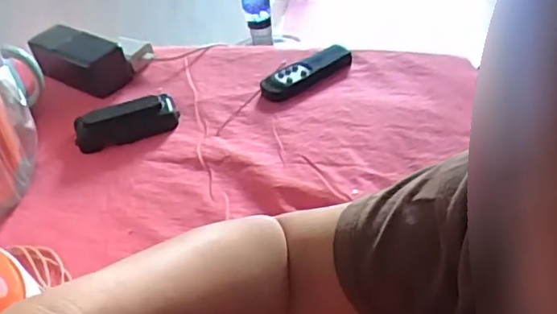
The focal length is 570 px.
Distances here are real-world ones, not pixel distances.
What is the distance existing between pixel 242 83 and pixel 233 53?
0.217 feet

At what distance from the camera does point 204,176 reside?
551mm

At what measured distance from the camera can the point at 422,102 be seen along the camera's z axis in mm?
598

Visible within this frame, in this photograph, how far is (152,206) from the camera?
0.530 metres

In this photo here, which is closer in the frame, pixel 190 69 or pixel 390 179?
pixel 390 179

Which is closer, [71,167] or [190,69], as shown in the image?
[71,167]

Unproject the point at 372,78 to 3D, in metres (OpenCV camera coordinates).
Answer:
(0.106, -0.089, 0.651)

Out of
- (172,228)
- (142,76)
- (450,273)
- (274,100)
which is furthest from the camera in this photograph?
(142,76)

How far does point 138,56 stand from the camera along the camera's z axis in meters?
0.719

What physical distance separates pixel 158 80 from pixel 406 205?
443mm

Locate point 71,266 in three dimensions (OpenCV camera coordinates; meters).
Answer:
(-0.175, 0.092, 0.486)

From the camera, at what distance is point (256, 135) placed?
0.594 m

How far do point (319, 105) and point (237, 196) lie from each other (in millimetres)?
148

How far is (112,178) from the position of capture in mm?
565

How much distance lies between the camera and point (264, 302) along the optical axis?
34.2 cm

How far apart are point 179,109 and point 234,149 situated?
108mm

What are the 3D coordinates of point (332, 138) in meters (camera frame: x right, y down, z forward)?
(0.053, -0.019, 0.565)

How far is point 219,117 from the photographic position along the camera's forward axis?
622 mm

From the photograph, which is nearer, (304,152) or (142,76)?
(304,152)

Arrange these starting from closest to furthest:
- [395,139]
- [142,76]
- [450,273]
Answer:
[450,273] → [395,139] → [142,76]

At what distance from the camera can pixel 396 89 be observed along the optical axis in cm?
62.1

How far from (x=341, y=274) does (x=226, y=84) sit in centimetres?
38.4

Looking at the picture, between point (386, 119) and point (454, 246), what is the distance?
0.964 feet
